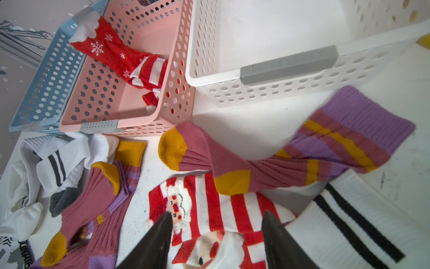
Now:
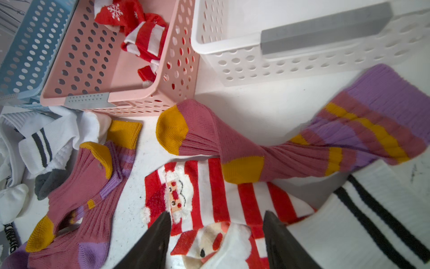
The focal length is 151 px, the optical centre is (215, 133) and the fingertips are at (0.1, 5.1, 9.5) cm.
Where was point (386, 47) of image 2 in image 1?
[347, 73]
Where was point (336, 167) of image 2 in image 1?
[314, 177]
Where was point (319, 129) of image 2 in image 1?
[298, 144]
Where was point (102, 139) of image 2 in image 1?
[110, 159]
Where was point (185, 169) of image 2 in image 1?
[184, 183]
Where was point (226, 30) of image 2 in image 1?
[218, 58]
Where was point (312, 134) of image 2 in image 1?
[293, 149]
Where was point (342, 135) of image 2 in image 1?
[318, 148]
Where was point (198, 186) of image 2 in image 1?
[196, 199]
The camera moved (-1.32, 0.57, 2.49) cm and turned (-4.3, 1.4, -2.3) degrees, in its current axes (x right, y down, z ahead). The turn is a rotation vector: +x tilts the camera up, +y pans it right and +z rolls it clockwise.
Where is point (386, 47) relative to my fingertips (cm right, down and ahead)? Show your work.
Same point in image 1: (347, 73)
Lens distortion: small
Corrected for the turn = (347, 73) rotated by (4.3, -1.4, 2.3) degrees = (347, 66)
Shift in x = 347 − 386 = -39 px
Pixels from centre = 347 − 215 = 132 px
Depth = (focal length × move right − pixels from centre × move ahead) / shift = (151 × (-1.32) − 132 × 2.49) / (-39) = (-199.32 − 328.68) / (-39) = -528 / (-39) = 13.5 cm
Right of the camera ≈ 15.4 cm
Down from the camera ≈ -7.2 cm
From the fingertips = (right, down, depth) − fingertips = (15.4, -7.2, 13.5) − (0.1, 5.1, 9.5) = (15.3, -12.3, 4.0) cm
Between the fingers? no
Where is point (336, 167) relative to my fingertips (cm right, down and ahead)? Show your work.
Same point in image 1: (314, 177)
Lens distortion: small
Corrected for the turn = (314, 177) rotated by (4.3, -1.4, 2.3) degrees = (305, 168)
Shift in x = 305 − 336 = -31 px
Pixels from centre = 305 − 215 = 90 px
Depth = (focal length × move right − pixels from centre × move ahead) / shift = (151 × (-1.32) − 90 × 2.49) / (-31) = (-199.32 − 224.1) / (-31) = -423.42 / (-31) = 13.7 cm
Right of the camera ≈ 11.0 cm
Down from the camera ≈ 2.9 cm
From the fingertips = (right, down, depth) − fingertips = (11.0, 2.9, 13.7) − (0.1, 5.1, 9.5) = (10.9, -2.2, 4.2) cm
Between the fingers? no
